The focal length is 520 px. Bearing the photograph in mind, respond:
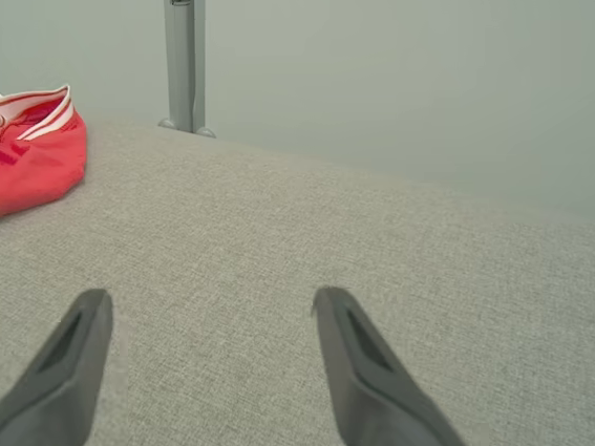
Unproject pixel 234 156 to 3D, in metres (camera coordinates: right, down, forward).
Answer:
(-0.053, -0.056, 0.446)

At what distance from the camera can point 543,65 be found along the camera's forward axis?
2.030 ft

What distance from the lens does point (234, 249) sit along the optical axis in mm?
304

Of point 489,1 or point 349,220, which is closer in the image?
point 349,220

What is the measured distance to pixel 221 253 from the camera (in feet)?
0.98

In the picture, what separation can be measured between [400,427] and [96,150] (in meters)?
0.41

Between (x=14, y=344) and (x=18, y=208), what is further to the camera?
(x=18, y=208)

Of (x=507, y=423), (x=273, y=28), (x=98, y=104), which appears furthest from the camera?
(x=98, y=104)

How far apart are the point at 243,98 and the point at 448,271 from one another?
1.726 ft

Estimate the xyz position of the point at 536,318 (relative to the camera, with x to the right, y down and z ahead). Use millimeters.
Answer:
(117, 48, 282)

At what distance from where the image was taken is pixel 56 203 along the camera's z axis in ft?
1.10

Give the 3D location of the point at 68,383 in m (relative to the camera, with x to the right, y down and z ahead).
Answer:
(-0.035, 0.025, 0.075)

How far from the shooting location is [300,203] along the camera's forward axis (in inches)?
14.52

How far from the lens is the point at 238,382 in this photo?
22.1 centimetres

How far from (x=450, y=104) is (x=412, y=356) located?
1.588 feet

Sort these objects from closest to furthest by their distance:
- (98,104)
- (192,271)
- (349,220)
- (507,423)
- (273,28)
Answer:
(507,423)
(192,271)
(349,220)
(273,28)
(98,104)

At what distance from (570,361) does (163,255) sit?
206 millimetres

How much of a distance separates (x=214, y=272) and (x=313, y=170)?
17.4cm

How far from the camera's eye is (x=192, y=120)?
0.81 m

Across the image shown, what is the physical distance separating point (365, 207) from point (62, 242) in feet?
0.67

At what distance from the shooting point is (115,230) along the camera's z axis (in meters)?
0.31

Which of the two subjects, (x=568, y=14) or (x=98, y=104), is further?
(x=98, y=104)

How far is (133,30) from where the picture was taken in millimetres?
776
